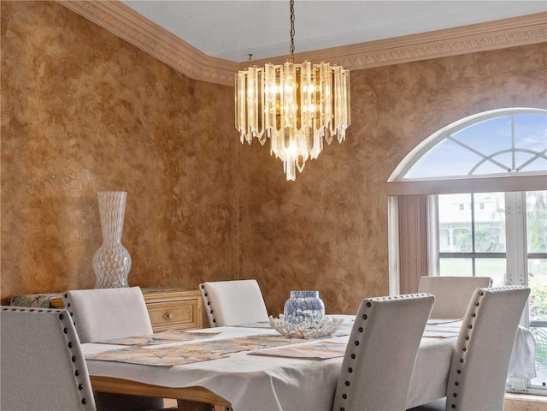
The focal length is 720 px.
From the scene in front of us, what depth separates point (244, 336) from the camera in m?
3.28

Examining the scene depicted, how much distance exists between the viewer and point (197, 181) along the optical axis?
6125 mm

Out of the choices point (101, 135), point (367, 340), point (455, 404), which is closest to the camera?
point (367, 340)

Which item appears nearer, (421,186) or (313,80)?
(313,80)

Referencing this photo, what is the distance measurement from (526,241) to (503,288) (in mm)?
2288

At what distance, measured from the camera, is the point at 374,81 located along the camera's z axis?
5.79 metres

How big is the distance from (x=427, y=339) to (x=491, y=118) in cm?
277

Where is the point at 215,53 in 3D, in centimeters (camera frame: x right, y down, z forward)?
(-49, -128, 609)

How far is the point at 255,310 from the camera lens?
14.0 feet

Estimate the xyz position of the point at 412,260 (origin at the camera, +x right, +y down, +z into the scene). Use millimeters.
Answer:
(1090, 433, 5660)

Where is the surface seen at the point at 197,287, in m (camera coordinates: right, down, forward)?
(-0.64, 0.68, 6.02)

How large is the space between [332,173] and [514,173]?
4.75 feet

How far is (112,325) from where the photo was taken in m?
3.40

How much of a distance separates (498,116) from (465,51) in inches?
21.4

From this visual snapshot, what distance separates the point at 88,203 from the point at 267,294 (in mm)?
1851

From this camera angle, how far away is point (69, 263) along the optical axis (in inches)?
195

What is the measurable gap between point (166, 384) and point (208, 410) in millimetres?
388

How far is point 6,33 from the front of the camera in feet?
15.0

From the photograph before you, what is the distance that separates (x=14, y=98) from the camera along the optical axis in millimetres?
4605

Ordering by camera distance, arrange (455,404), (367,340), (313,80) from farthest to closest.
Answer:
(313,80) > (455,404) > (367,340)

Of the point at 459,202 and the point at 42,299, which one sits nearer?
the point at 42,299

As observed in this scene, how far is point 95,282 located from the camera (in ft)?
16.9
